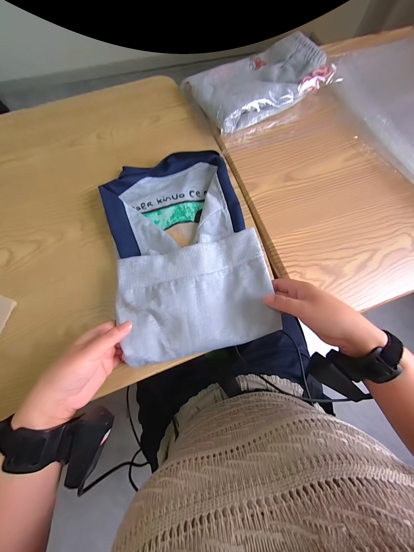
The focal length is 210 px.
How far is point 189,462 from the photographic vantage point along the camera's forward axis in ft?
0.67

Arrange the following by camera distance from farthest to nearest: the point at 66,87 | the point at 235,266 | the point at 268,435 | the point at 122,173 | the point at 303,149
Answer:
the point at 66,87, the point at 303,149, the point at 122,173, the point at 235,266, the point at 268,435

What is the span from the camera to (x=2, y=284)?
0.34 m

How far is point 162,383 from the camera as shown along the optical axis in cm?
45.1

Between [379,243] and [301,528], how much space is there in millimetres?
400

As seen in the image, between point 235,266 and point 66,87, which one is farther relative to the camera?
point 66,87

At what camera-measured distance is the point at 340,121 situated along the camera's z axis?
43.2 cm

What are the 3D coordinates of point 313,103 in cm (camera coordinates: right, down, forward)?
(22.8, -37.1, 45.3)

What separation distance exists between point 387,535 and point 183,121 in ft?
1.94

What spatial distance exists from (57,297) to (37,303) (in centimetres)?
3.0

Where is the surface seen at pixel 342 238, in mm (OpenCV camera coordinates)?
(241, -67, 374)

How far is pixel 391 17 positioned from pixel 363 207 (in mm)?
1348

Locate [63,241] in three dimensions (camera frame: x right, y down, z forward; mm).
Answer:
(-253, -61, 371)

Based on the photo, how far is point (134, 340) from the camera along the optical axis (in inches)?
11.33

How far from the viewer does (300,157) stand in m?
0.42

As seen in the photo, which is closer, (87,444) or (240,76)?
(87,444)

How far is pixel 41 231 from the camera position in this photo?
14.87 inches

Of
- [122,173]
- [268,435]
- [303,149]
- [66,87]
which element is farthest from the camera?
[66,87]

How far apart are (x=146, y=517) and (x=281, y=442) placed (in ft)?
0.41

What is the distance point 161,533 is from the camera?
0.16m

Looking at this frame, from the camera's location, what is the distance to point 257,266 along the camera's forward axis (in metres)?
0.31

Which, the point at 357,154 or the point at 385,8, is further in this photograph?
the point at 385,8
